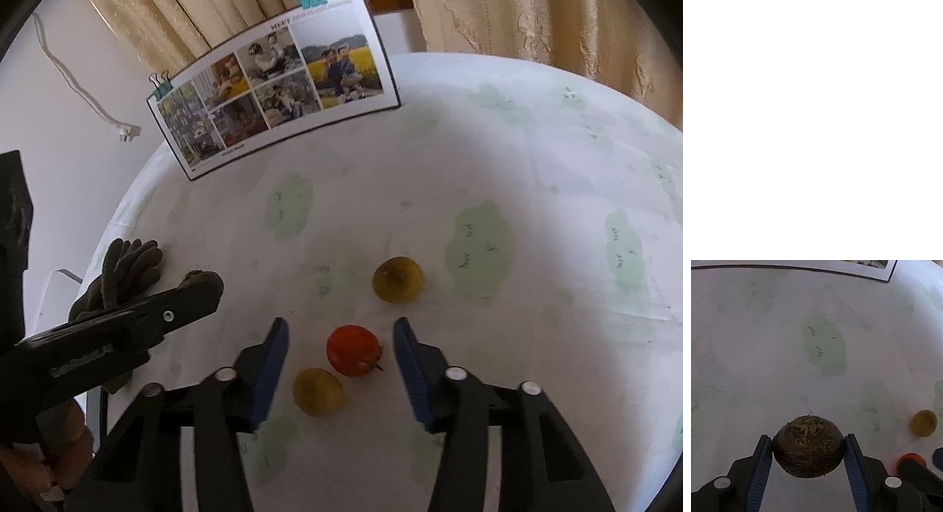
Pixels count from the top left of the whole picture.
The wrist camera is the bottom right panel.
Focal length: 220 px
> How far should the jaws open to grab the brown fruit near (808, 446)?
In reality, the brown fruit near (808, 446) is 0.037 m wide.
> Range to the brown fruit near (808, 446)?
The brown fruit near (808, 446) sits 0.109 m from the camera.
